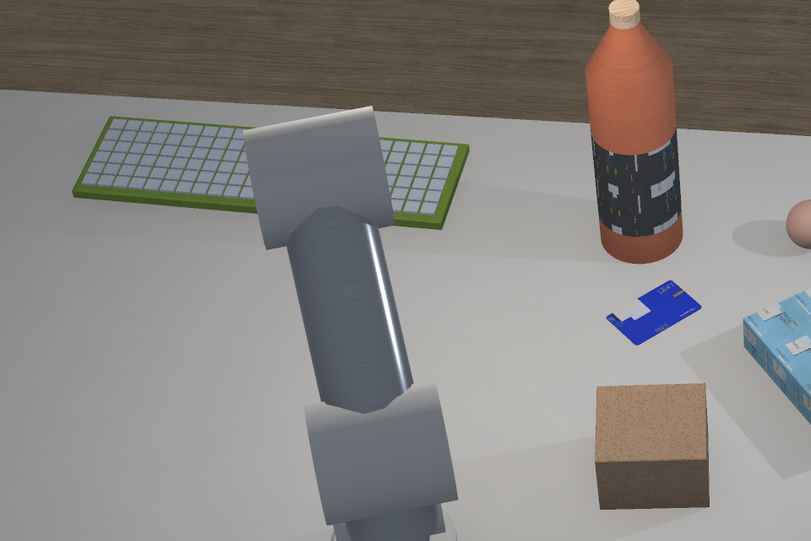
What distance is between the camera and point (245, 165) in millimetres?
2754

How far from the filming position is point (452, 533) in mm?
2309

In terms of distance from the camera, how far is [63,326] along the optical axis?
2.627 meters

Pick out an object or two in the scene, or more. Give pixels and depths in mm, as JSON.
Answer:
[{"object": "box", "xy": [652, 446], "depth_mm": 2308}, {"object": "card", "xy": [654, 312], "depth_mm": 2532}]

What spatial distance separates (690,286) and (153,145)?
65.7cm

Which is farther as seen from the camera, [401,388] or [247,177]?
[247,177]

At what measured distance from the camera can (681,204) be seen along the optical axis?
258.4cm

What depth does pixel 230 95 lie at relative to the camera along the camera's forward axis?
13.401 ft

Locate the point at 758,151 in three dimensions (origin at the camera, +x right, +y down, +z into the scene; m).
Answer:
(0.389, -0.131, 2.689)

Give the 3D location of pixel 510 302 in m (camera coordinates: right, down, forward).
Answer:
(0.111, 0.033, 2.570)

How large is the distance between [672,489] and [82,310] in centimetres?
70.2

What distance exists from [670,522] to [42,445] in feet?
2.141

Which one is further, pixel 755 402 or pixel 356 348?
pixel 755 402

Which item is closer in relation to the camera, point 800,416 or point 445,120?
point 800,416

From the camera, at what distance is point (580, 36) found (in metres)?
4.082

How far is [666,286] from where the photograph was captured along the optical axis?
8.386 ft

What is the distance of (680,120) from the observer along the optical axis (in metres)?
3.900

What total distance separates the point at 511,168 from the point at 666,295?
0.271 m
